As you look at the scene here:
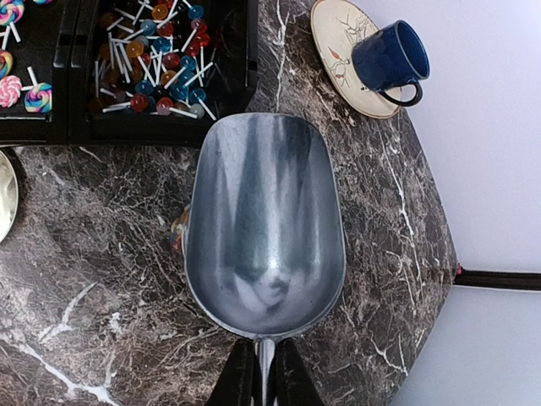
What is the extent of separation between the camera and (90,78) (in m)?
0.171

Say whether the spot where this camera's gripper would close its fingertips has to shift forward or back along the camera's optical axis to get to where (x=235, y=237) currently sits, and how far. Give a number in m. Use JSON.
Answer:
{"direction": "forward", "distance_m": 0.025}

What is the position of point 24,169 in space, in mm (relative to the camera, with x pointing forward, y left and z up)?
(170, 184, 26)

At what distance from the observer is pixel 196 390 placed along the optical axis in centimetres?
23.1

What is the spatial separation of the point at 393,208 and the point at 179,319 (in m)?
0.339

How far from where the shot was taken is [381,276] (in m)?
0.387

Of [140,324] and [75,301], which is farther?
[140,324]

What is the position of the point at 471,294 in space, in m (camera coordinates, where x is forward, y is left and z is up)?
(0.565, -0.517, -0.226)

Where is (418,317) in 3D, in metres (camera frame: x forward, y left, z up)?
(0.452, -0.288, -0.210)

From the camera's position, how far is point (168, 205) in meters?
0.234

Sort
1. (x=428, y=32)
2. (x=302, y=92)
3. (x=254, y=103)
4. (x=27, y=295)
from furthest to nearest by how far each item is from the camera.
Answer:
1. (x=428, y=32)
2. (x=302, y=92)
3. (x=254, y=103)
4. (x=27, y=295)

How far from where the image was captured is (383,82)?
35.3 cm

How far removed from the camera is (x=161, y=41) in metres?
0.203

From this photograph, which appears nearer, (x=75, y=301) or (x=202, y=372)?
(x=75, y=301)

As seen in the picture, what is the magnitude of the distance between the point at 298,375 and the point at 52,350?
21.6cm

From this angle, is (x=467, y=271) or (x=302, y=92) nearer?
(x=302, y=92)

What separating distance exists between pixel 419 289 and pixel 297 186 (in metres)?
0.452

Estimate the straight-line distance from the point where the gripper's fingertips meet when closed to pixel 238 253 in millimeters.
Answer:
40

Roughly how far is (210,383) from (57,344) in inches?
5.73

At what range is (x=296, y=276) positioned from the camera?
0.370 ft

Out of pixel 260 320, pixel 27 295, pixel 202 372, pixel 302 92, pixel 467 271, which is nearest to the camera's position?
pixel 260 320

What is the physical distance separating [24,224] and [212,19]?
23.7cm

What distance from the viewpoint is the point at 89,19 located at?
122 mm

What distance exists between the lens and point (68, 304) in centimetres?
18.2

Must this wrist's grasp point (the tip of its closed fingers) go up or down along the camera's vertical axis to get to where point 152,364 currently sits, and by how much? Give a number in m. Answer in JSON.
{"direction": "down", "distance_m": 0.087}

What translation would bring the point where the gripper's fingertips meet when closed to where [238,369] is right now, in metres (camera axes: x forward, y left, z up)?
(-0.022, 0.007, 0.006)

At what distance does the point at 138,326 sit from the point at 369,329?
311mm
